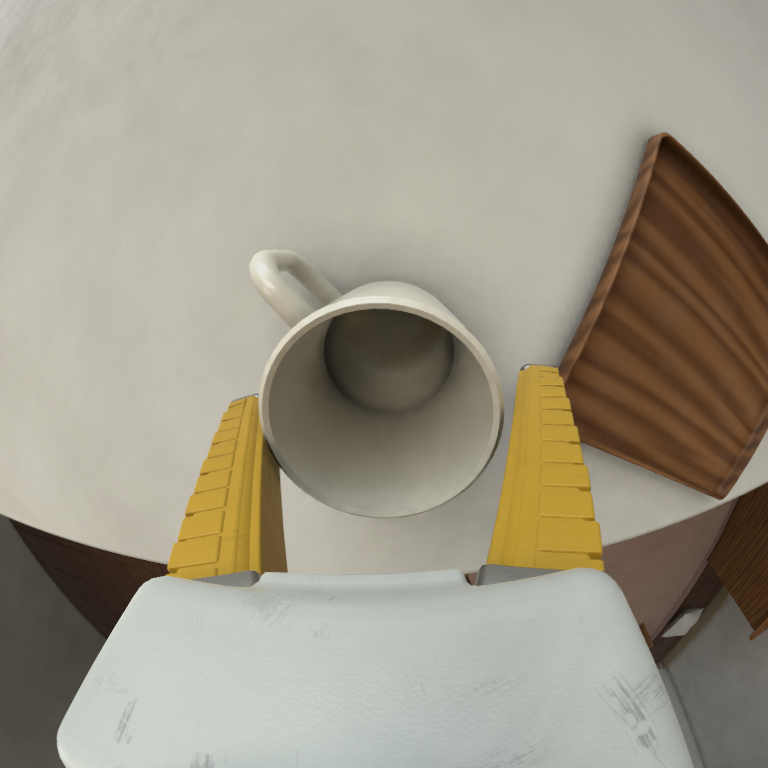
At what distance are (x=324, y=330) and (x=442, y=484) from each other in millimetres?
106

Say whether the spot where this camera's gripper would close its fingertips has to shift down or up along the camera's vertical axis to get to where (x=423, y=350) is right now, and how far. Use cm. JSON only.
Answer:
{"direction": "up", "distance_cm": 3.0}

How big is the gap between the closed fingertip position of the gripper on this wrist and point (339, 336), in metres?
0.060

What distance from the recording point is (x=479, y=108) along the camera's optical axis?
154 mm

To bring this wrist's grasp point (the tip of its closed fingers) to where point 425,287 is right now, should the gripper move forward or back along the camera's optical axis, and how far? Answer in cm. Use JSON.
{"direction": "forward", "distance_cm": 2.8}

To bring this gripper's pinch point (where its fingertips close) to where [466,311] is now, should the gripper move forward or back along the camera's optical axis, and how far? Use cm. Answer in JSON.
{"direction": "forward", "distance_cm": 3.2}

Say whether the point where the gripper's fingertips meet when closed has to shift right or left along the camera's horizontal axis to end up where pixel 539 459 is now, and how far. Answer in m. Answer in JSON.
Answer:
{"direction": "right", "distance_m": 0.038}

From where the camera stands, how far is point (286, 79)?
150 millimetres

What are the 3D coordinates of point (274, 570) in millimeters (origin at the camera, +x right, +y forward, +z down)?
(-28, 77, 47)

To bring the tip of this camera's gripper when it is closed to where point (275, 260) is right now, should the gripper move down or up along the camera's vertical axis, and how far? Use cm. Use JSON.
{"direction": "up", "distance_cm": 6.0}

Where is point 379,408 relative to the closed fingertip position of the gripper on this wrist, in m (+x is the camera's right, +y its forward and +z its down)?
(-0.007, 0.051, 0.005)

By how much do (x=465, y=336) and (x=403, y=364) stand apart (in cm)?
10.0

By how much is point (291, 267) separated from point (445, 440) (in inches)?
4.37

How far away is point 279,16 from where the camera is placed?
0.426 ft

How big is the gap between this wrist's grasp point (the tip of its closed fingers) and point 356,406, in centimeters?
5.4

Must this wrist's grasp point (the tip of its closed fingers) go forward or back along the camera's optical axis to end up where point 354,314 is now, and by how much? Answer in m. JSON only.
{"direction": "forward", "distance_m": 0.030}

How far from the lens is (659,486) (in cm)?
24.2

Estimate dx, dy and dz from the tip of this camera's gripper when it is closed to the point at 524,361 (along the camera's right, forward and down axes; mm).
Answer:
(85, 41, -25)

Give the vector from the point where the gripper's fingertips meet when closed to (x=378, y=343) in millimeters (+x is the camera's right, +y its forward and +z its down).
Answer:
(-7, 36, -34)

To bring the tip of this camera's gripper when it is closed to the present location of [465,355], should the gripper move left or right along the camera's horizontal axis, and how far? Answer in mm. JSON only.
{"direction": "right", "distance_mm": 35}
